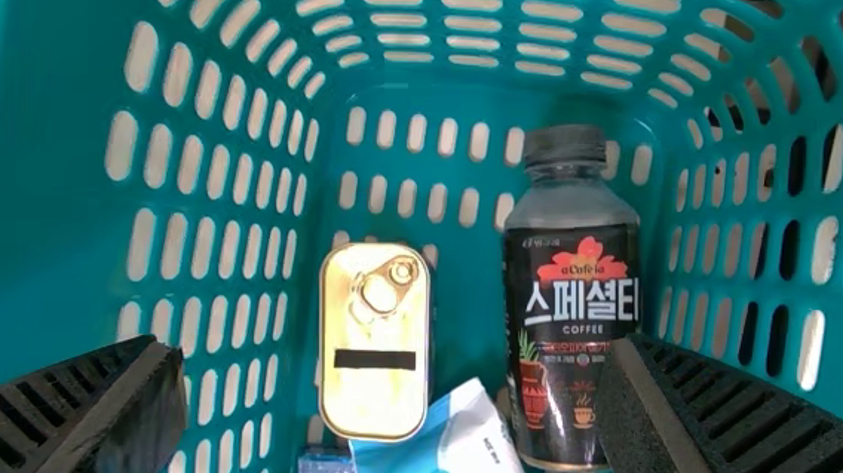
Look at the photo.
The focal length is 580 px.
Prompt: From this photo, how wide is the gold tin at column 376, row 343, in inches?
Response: 2 inches.

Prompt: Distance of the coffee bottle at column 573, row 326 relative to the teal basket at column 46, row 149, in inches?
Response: 8 inches.

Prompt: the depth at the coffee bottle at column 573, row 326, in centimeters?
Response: 27 centimeters.

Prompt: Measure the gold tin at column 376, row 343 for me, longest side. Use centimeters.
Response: 10 centimeters.

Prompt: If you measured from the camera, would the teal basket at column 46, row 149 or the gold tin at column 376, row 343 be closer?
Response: The teal basket.

